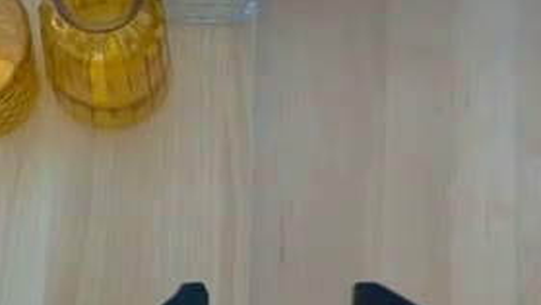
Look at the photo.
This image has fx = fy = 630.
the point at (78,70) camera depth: 267 mm
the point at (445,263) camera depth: 421 mm
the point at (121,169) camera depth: 338 mm
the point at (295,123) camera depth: 417 mm
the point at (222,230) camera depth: 344 mm
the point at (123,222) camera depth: 332 mm
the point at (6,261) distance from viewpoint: 315 mm
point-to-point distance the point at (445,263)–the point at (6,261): 275 mm
